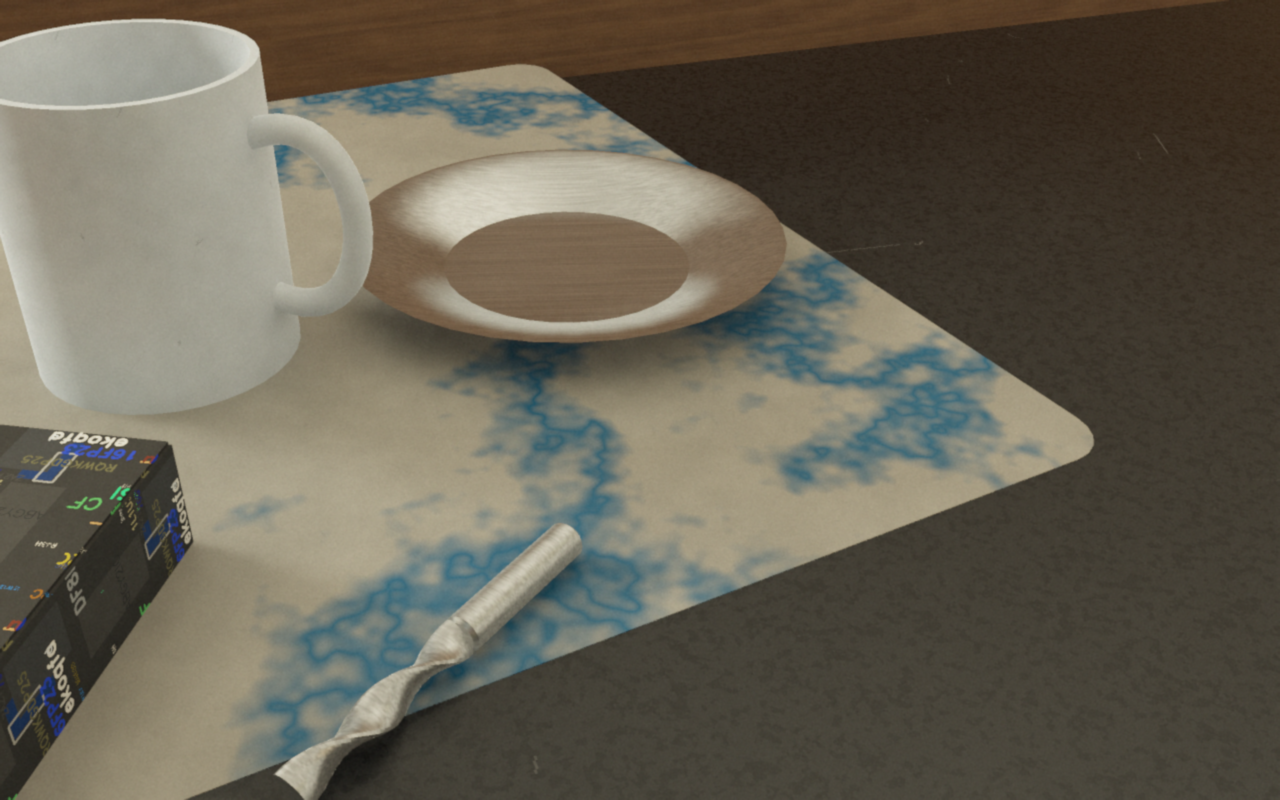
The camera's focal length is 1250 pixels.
Query: Say the depth of the spot at x=660, y=203. No need to be exact. Tell me briefly.
Result: That's 550 millimeters.
Query: How much distance separates the camera from the spot at x=585, y=628? No need to be exact. Tell me briefly.
Result: The depth is 337 millimeters.
Query: How far is the plate at x=570, y=246 from me, looking through this camera? No need to be exact. Tell me briefly.
Result: Depth: 524 millimeters.
Query: Estimate depth: the mug at x=158, y=213. No need to be exact. Tell me briefly.
Result: I'd say 385 millimeters.
Query: Which is closer: the spot at x=93, y=174, the spot at x=655, y=186? Tell me briefly.
Result: The spot at x=93, y=174 is closest.
Query: Order the spot at x=917, y=654 and the spot at x=108, y=229 by distance to the camera: which is closest? Tell me briefly.
Result: Should be the spot at x=917, y=654.
Query: Say the depth of the spot at x=80, y=589. No need to be exact. Tell me briefly.
Result: Roughly 306 millimeters.
